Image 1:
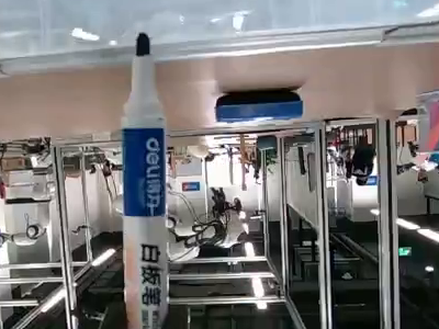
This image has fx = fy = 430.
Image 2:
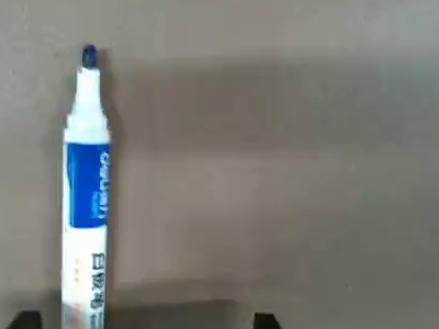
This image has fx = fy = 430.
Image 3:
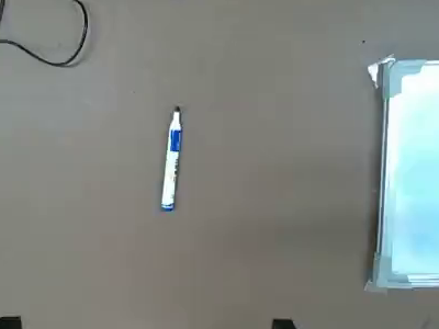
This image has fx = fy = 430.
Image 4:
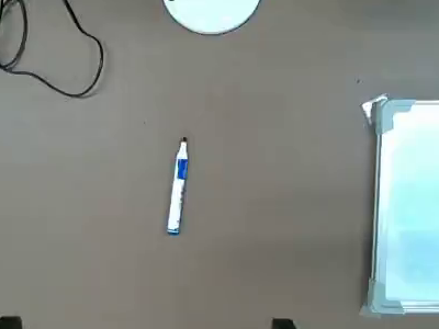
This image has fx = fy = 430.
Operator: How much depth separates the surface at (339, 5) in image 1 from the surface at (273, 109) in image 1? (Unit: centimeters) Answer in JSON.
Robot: {"value_cm": 36.0}
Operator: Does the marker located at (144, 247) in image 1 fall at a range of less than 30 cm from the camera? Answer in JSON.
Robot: {"value": true}
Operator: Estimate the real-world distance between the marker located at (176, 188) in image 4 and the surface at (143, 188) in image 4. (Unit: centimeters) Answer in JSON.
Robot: {"value_cm": 4.8}
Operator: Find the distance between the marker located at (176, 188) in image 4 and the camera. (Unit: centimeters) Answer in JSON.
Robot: {"value_cm": 59.0}
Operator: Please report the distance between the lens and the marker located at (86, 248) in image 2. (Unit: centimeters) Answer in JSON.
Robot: {"value_cm": 13.9}
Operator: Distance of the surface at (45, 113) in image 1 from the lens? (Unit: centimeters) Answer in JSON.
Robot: {"value_cm": 57.2}
